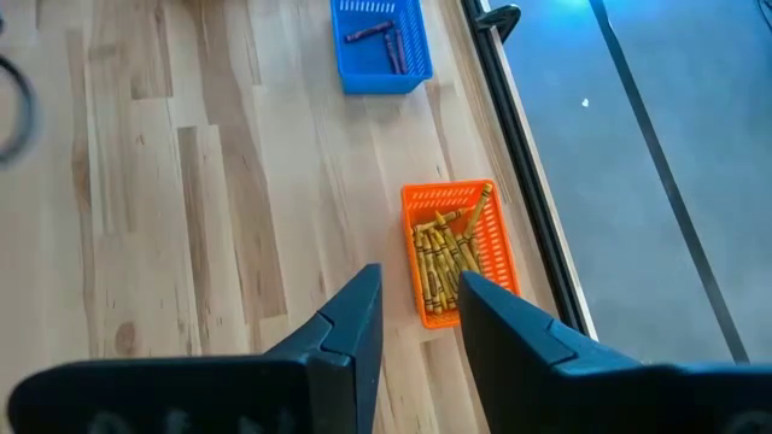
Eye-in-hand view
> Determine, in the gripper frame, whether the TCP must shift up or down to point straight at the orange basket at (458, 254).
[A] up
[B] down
[B]
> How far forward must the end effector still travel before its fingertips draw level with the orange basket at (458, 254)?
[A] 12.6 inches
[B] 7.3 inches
[A]
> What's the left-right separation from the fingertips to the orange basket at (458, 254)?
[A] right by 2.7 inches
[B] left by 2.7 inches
[A]
